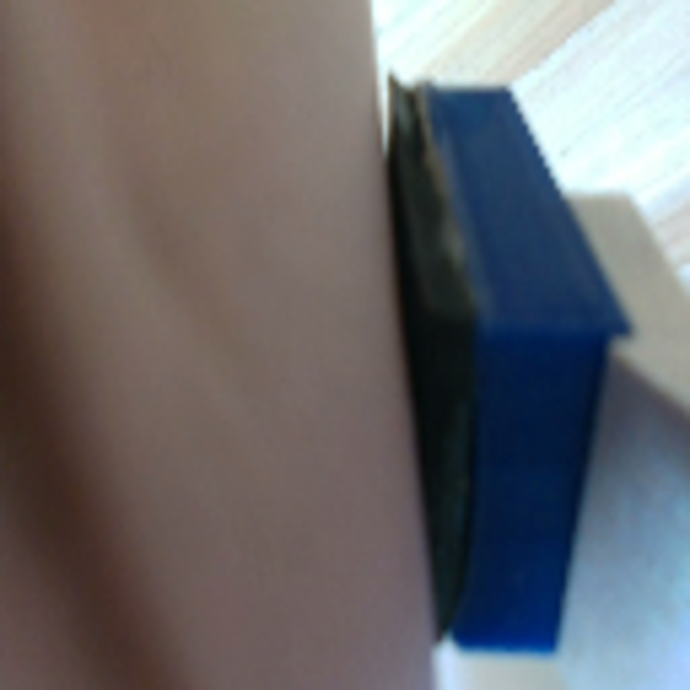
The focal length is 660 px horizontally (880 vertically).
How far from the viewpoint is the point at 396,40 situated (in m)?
0.248

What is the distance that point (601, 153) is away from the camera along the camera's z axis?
0.267 m

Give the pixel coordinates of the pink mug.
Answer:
[191, 353]

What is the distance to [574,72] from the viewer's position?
0.253m

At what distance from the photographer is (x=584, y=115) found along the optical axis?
260 mm
